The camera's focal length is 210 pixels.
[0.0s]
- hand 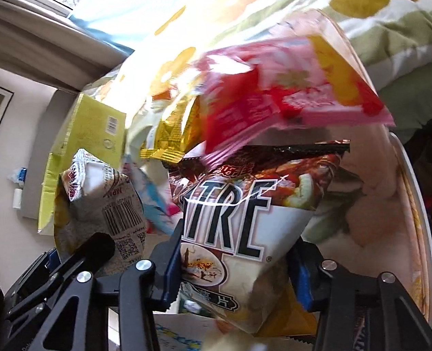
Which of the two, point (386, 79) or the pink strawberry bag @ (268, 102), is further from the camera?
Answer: Point (386, 79)
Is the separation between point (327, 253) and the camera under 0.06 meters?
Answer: No
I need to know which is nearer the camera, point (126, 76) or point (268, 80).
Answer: Point (268, 80)
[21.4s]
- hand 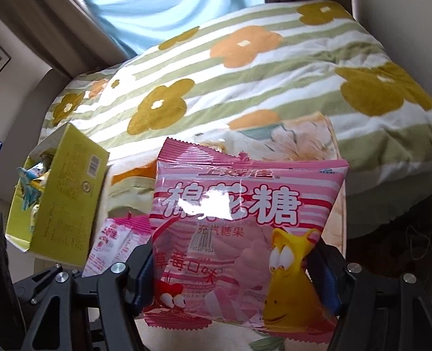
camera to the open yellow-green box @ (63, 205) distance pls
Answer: 0.260 meters
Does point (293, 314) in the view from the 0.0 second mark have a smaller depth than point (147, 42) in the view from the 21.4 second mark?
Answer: Yes
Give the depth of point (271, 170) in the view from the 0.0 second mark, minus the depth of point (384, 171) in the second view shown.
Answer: -0.195 meters
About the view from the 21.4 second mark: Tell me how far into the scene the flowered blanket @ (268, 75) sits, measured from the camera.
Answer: 0.535 meters
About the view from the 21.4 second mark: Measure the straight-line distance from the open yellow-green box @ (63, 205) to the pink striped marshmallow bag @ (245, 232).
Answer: 0.307 meters
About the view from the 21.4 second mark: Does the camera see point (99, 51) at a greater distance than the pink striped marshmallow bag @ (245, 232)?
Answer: Yes
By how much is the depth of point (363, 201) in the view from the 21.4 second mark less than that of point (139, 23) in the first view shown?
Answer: 0.722 meters
